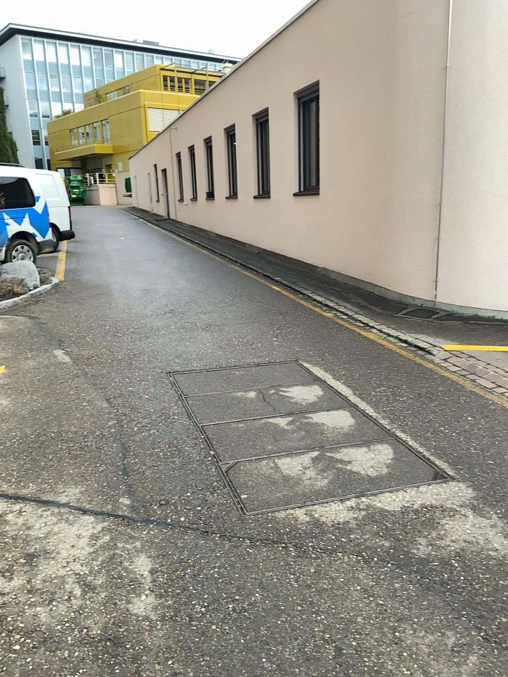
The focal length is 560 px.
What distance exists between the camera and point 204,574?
2285mm

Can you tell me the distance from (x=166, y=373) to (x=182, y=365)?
23 centimetres

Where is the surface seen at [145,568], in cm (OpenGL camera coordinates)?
(-44, -97, -231)

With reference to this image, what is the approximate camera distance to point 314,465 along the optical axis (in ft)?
10.6

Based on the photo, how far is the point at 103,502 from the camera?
9.23 feet

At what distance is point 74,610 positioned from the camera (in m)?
2.07

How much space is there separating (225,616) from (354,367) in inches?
122

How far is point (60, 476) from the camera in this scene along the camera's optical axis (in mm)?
3062

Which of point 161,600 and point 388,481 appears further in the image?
point 388,481

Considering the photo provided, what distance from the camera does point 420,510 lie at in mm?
2764

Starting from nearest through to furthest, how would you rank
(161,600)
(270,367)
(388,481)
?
(161,600) < (388,481) < (270,367)

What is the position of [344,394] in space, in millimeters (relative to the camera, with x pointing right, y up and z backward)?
(695, -481, -4305)

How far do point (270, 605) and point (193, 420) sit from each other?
183 cm

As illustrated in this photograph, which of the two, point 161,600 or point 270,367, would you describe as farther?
point 270,367

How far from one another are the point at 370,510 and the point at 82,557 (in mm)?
1356

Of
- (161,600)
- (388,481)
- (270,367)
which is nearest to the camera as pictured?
(161,600)

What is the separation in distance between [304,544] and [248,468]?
30.0 inches

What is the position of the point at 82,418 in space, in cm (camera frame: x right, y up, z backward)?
(-116, -59, -383)

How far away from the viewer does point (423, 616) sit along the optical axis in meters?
2.07

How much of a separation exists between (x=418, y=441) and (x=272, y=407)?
1.05m

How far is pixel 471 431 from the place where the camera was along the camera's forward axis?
3.66m

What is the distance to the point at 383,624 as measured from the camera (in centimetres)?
203
